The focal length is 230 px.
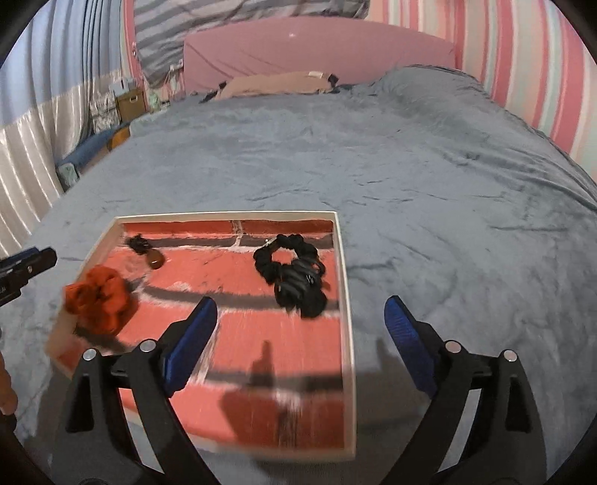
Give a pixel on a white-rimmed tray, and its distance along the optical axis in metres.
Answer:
(341, 284), 0.205 metres

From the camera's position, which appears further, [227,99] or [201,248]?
[227,99]

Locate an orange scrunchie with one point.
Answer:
(99, 298)

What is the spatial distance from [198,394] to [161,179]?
1.399 feet

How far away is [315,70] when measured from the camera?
1218 millimetres

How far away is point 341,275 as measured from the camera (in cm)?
20.7

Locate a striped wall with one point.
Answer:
(533, 59)

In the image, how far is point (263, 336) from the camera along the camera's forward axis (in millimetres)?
191

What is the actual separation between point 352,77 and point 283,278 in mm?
1536

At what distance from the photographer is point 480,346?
158mm

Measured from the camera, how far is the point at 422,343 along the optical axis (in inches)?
2.78

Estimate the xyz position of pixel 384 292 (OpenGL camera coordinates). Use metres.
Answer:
(0.088, -0.056, -0.222)

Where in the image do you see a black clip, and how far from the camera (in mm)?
(294,270), 193 mm

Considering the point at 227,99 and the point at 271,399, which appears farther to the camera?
the point at 227,99

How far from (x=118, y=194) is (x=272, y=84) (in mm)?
1130

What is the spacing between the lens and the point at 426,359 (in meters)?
0.07

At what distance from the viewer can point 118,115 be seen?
123.5 centimetres

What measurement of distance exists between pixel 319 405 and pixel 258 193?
0.30m

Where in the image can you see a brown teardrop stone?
(155, 259)

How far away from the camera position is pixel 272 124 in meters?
0.62

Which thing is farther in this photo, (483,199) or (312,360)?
(483,199)

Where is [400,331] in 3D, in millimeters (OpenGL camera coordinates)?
(45, -42, -89)
